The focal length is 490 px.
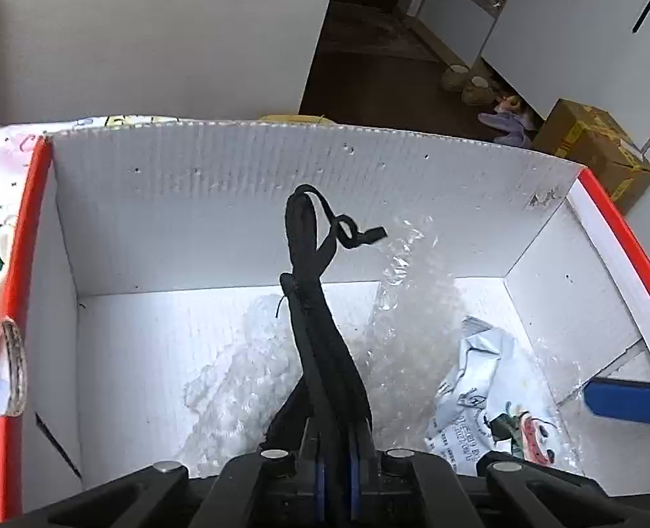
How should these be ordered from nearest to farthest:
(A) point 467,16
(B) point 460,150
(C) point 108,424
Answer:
(C) point 108,424 → (B) point 460,150 → (A) point 467,16

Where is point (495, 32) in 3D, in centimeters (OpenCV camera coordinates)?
(79.1, -111.7, 205.4)

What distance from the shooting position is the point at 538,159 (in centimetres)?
24.0

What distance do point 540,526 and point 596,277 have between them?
214mm

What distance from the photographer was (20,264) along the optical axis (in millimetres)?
132

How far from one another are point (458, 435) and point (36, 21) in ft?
3.43

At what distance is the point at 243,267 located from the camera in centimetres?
25.6

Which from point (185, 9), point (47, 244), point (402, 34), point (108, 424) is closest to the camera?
point (47, 244)

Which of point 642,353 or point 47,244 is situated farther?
point 642,353

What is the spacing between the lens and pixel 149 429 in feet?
0.67

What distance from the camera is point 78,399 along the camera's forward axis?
0.20 m

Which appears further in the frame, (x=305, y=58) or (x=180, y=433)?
(x=305, y=58)

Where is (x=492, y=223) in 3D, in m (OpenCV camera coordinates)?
(0.097, -0.025, 0.274)

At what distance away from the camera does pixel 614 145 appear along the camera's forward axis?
4.534 feet

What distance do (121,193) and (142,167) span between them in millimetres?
16

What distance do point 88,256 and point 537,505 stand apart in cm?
21.5

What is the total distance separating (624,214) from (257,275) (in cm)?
167.9

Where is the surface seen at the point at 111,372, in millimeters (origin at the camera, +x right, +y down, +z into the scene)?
(-104, 50, 218)

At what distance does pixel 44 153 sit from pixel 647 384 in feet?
0.82

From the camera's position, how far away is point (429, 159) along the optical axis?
22.7 cm

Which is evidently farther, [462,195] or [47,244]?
[462,195]

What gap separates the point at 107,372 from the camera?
217 mm

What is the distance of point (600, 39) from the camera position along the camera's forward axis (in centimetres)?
152.3
